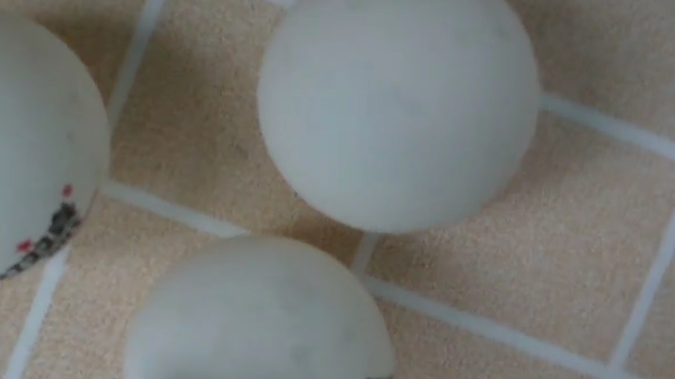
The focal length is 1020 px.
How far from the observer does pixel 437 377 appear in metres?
0.179

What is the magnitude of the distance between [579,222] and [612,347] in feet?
0.075

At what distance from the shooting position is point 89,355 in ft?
0.555

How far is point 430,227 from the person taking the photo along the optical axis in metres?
0.148

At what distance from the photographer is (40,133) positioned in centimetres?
13.1

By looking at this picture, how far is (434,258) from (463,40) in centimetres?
5.1

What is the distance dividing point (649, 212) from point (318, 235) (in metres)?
0.057

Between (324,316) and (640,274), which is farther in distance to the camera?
(640,274)

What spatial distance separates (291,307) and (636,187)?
2.86 inches

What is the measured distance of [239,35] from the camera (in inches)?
6.63

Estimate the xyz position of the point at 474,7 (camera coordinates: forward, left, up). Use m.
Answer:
(0.140, -0.018, 0.024)

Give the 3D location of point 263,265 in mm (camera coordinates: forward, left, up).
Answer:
(143, 10, -11)

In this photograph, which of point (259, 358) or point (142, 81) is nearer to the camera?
point (259, 358)

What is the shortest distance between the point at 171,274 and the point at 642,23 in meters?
0.090

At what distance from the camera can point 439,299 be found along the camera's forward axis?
0.584 feet

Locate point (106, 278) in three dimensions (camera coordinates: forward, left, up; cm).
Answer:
(16.8, 3.9, -1.5)

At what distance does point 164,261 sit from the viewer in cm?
17.0

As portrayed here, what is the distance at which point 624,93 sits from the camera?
0.590ft

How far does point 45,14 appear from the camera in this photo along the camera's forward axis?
0.163 metres

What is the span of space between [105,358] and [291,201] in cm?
4.1
